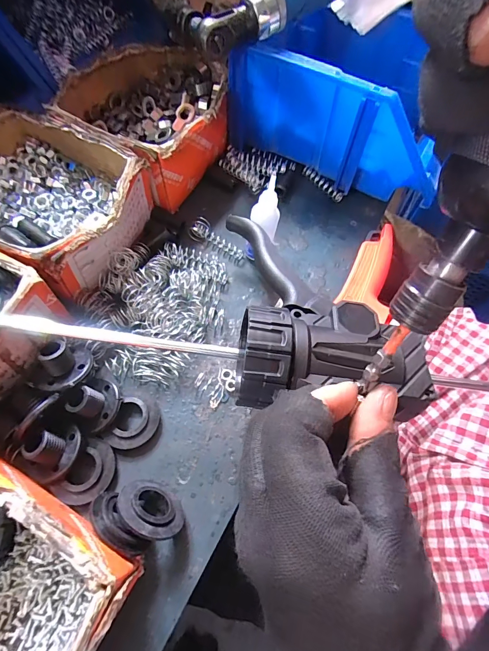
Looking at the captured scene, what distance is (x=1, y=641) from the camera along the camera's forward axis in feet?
0.716

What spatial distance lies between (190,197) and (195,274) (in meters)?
0.112

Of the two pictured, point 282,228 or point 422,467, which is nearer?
point 422,467

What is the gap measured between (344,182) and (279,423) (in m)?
0.332

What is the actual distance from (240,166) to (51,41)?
0.864ft

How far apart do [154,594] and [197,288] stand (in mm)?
230

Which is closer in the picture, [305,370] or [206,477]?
[305,370]

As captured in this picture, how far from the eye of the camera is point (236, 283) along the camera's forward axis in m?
0.349

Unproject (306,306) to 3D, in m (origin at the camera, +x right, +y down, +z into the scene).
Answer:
(0.045, -0.014, 0.263)

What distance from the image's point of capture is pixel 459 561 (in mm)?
281

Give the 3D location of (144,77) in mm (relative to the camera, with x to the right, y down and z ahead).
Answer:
(-117, -291, 421)

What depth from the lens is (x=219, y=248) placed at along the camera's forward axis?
36.4cm

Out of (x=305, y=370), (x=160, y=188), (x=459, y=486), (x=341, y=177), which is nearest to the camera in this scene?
(x=305, y=370)

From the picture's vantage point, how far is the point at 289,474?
0.121 m

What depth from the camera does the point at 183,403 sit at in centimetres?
29.5

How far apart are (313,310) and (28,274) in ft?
0.671

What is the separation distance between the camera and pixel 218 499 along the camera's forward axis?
0.263 meters

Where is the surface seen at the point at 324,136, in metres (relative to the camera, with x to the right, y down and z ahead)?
(0.082, -0.194, 0.368)

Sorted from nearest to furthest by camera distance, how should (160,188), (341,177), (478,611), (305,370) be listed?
(305,370) → (478,611) → (160,188) → (341,177)

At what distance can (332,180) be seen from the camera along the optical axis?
40.2 cm

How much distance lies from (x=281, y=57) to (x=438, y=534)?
0.439 meters

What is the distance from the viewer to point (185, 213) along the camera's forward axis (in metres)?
0.382

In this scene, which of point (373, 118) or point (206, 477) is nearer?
point (206, 477)
